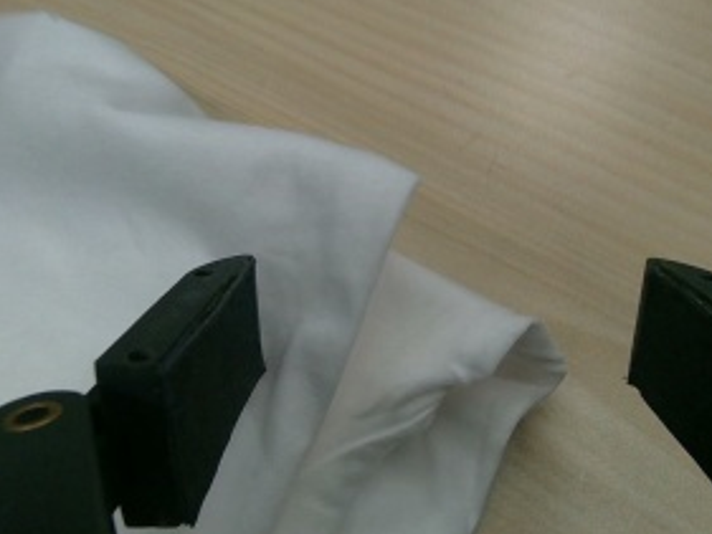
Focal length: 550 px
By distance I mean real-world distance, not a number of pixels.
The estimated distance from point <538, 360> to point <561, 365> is 0.7 centimeters.
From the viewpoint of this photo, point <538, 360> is 12.6 centimeters away.
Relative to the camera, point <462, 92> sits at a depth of 17.6 centimeters.
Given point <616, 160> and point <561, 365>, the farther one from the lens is point <616, 160>.
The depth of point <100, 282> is 11.3 centimeters.
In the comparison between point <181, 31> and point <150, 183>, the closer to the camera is point <150, 183>.
